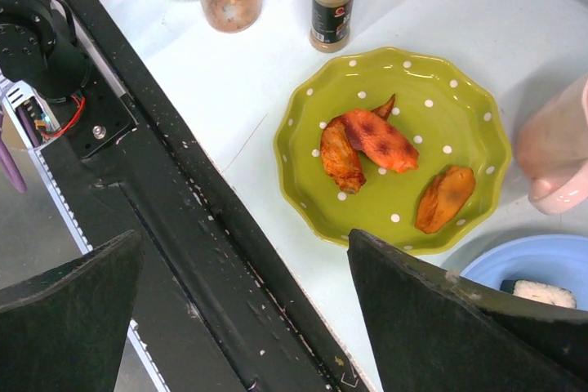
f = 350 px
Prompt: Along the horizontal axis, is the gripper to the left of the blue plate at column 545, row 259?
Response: Yes

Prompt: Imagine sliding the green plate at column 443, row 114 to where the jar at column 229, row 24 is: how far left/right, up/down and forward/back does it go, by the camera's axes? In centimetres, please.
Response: 19.7 centimeters to the left; 11.1 centimeters up; 5.9 centimeters forward

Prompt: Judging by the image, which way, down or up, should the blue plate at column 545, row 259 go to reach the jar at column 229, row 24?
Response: Up

